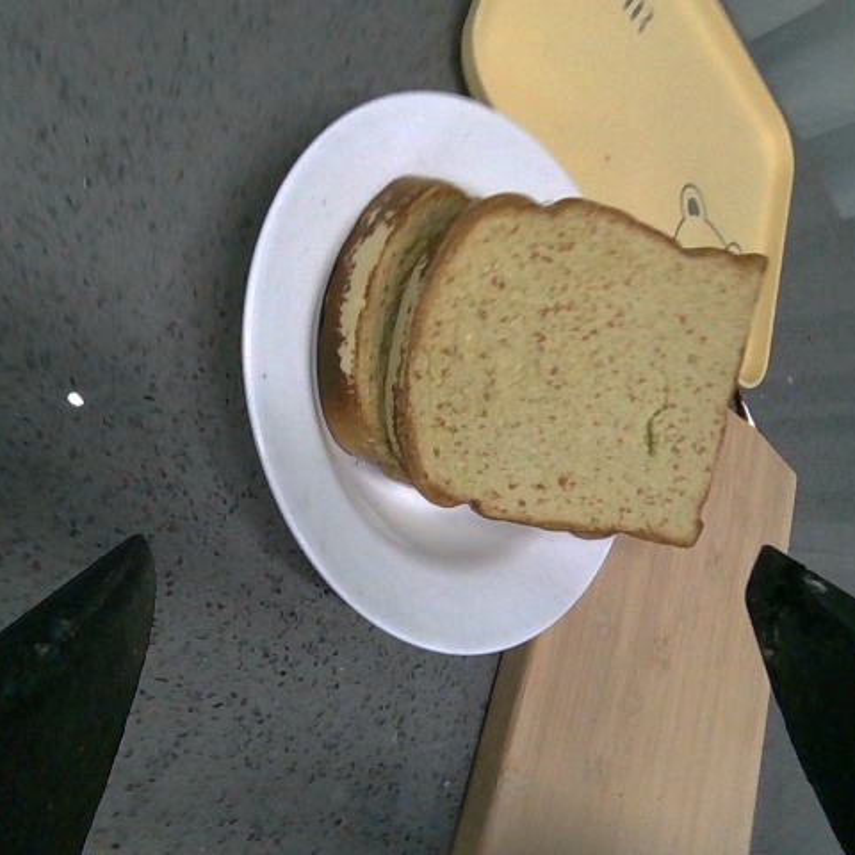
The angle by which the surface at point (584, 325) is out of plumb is 67°.
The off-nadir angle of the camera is 45°.
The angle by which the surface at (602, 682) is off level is 1°.
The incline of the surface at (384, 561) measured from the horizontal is 23°.
